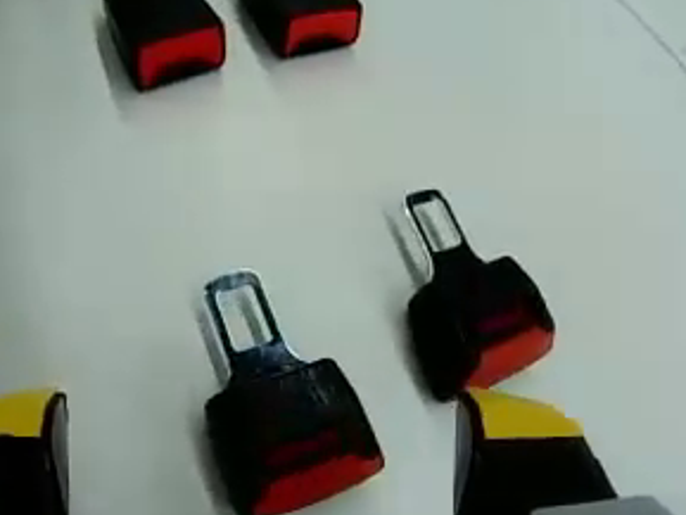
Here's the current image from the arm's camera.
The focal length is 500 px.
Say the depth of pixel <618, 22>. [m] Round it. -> It's roughly 0.41 m from the lens.
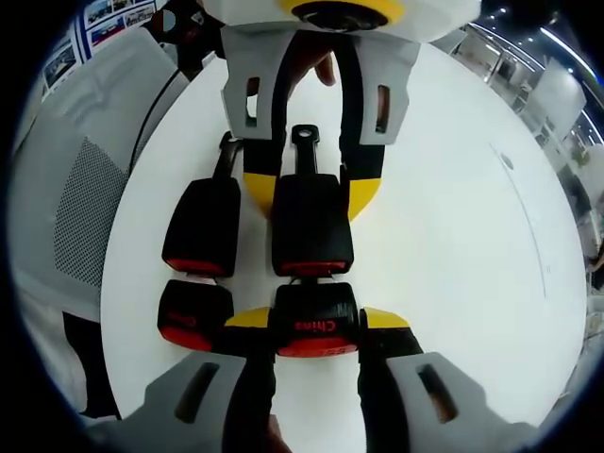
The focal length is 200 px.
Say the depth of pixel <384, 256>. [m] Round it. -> It's roughly 0.15 m from the lens.
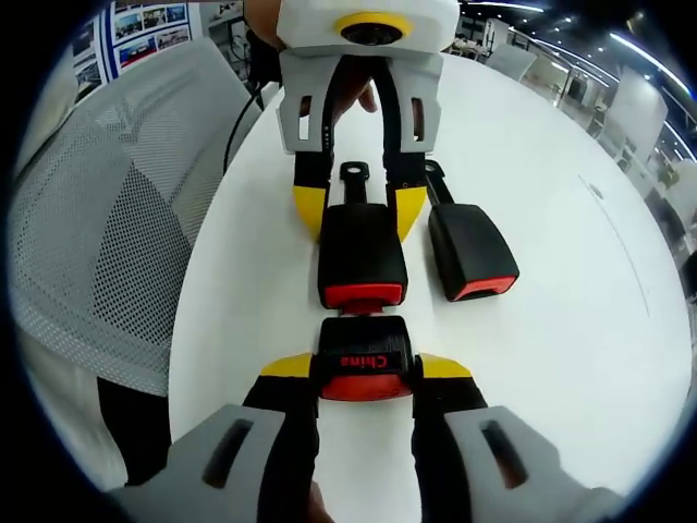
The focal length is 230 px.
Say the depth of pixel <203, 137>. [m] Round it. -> It's roughly 0.21 m from the lens.
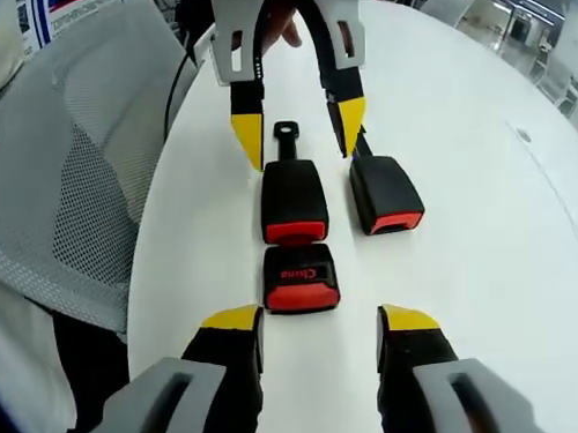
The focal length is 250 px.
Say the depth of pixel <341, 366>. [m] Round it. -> It's roughly 0.15 m from the lens.
